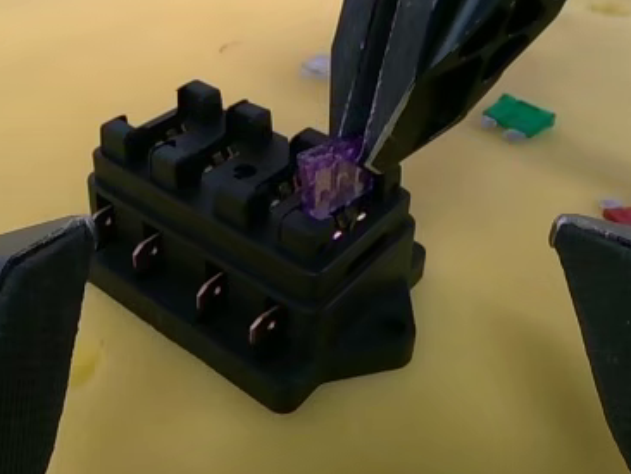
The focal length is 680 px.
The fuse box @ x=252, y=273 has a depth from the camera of 129 mm.
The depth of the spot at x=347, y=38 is 127 mm.
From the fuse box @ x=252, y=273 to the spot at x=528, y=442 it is 57 mm.
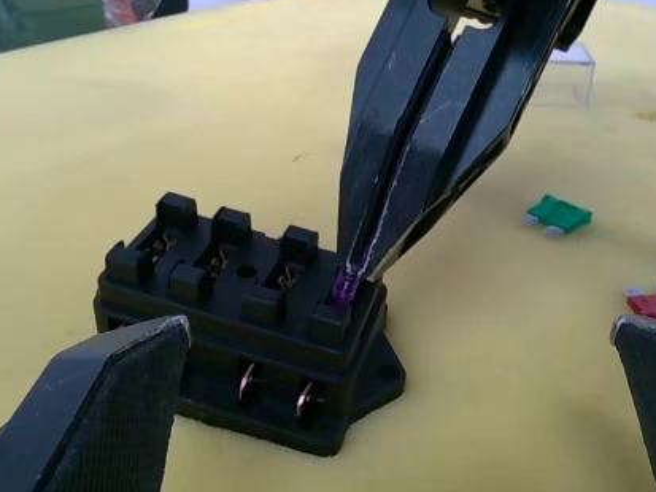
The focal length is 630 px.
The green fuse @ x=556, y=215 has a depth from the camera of 212 mm.
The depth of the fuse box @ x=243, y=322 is 137 mm.
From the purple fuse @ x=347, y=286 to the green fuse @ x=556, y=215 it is 108 mm.
